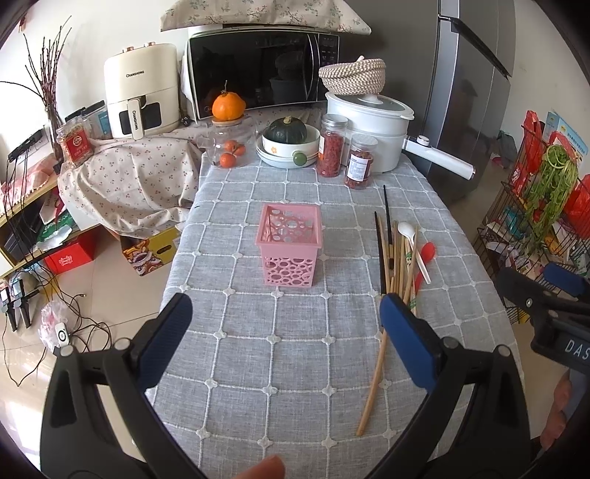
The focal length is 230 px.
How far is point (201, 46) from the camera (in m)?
0.39
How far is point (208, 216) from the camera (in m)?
0.43
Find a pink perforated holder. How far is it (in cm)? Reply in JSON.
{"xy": [290, 230], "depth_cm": 33.5}
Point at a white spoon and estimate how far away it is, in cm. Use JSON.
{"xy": [404, 227], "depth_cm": 40.1}
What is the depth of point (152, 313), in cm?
59.8
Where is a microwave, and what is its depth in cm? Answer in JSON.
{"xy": [271, 65], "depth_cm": 51.0}
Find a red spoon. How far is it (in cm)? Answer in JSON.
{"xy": [429, 250], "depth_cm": 35.9}
